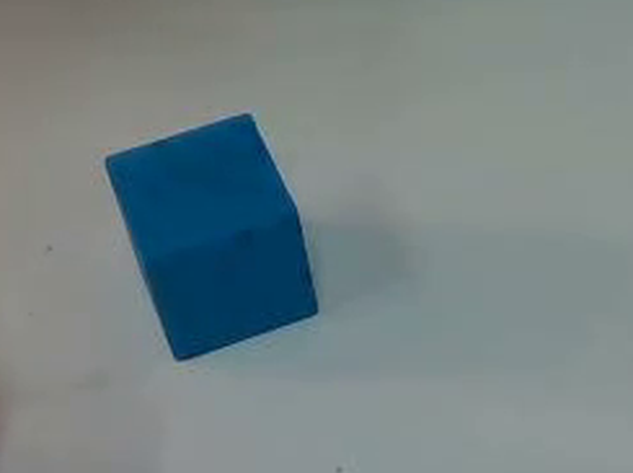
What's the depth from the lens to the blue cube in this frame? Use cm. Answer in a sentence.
I'd estimate 47.1 centimetres.
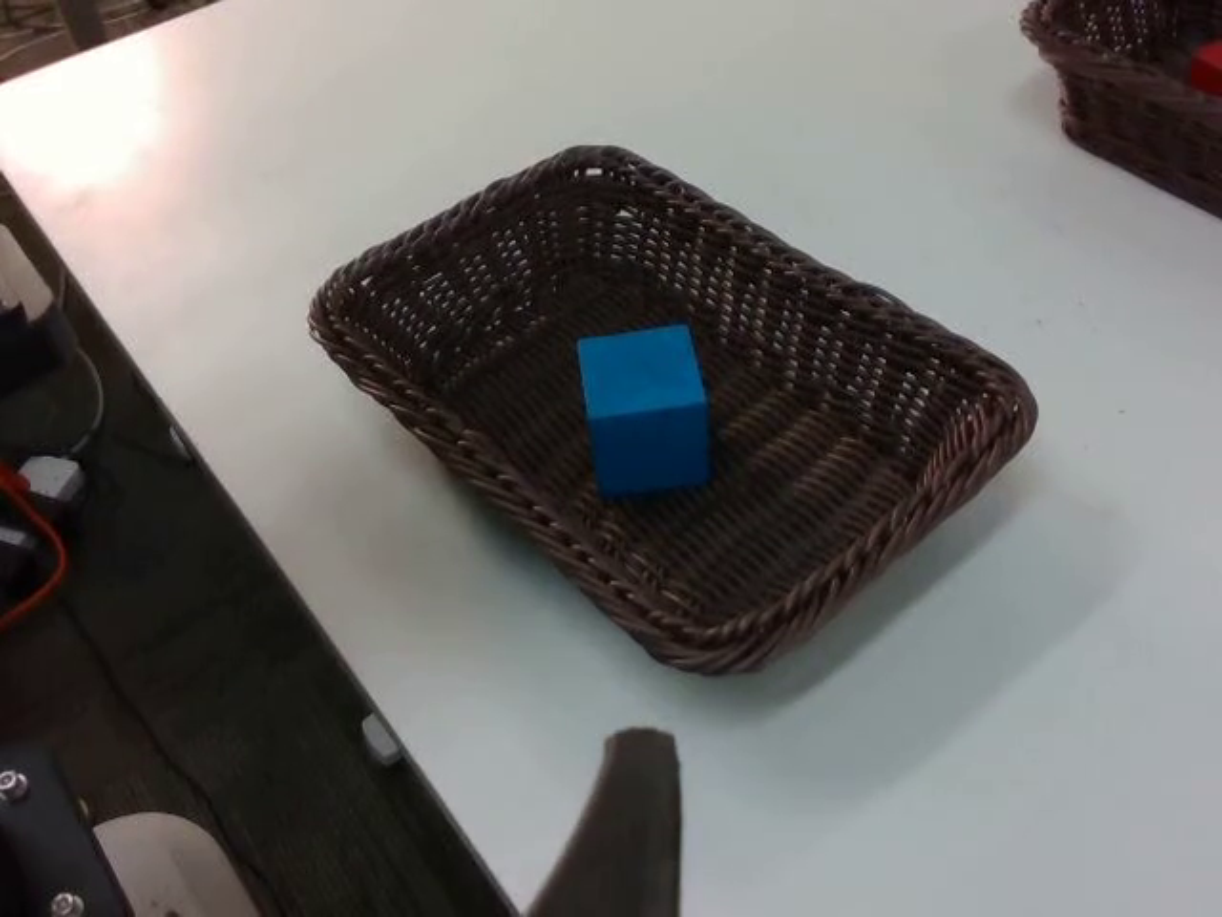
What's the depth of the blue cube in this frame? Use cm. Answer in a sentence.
I'd estimate 47.4 centimetres.
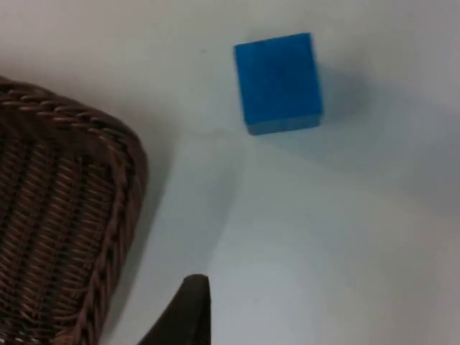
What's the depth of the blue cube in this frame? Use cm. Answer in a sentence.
I'd estimate 26.8 centimetres.
